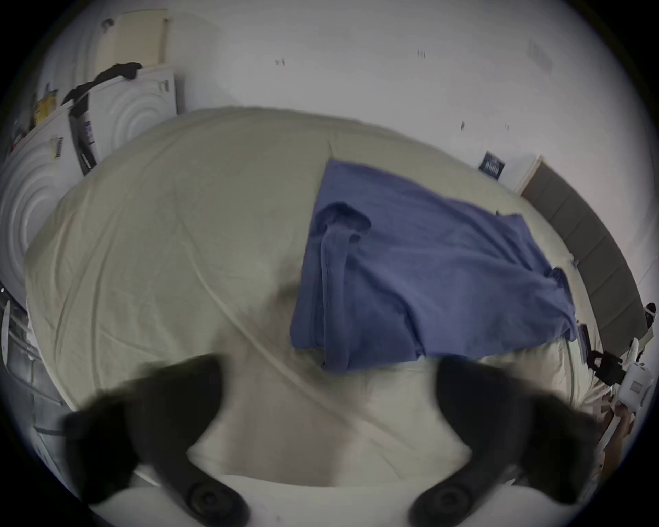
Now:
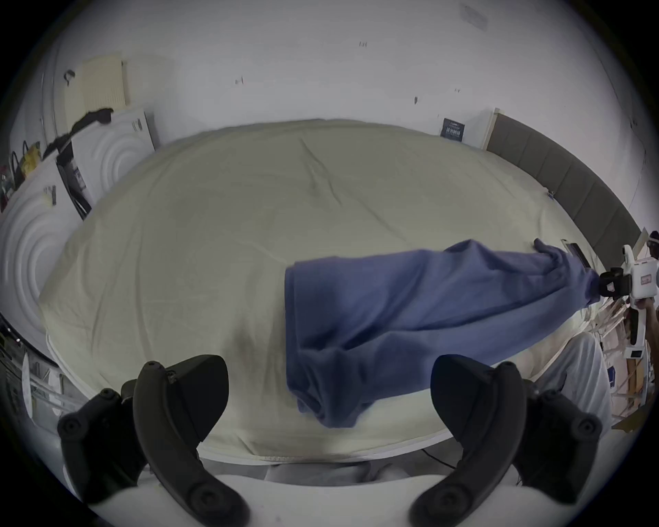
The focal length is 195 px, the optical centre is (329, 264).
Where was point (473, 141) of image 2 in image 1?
[509, 183]
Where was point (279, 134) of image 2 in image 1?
[306, 127]
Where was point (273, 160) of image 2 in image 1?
[287, 161]
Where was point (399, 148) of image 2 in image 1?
[439, 177]
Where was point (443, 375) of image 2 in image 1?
on the gripper
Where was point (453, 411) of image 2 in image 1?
on the gripper
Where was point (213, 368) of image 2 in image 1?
on the gripper
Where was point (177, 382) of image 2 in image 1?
on the gripper
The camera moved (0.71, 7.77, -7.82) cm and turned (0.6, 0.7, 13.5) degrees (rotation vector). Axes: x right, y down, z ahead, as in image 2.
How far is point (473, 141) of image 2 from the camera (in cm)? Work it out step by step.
Same point in image 1: (509, 183)
Lens distortion: too large to triangulate
Estimated depth ≈ 93.6 cm
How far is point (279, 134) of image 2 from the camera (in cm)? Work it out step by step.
Same point in image 1: (306, 127)
Lens distortion: too large to triangulate
Estimated depth ≈ 56.4 cm
